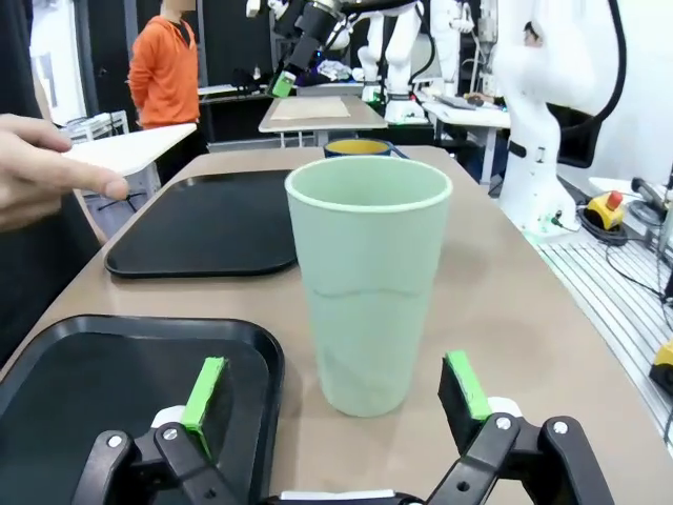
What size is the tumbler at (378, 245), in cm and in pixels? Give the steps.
True span ≈ 16.5 cm
Endpoints: (363, 155), (405, 396)
Span in the image = √((405 - 363)² + (396 - 155)²) = 245 px
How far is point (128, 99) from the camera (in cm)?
377.4
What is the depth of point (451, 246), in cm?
45.2
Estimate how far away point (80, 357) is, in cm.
28.8
